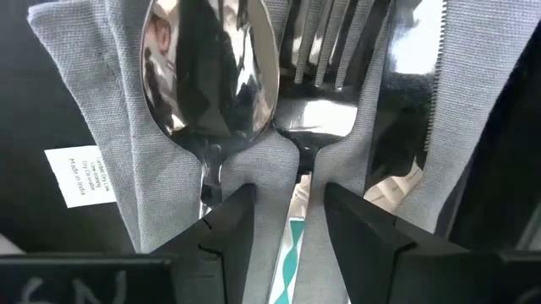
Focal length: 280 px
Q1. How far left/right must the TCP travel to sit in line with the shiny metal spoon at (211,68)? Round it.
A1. Left by 3 centimeters.

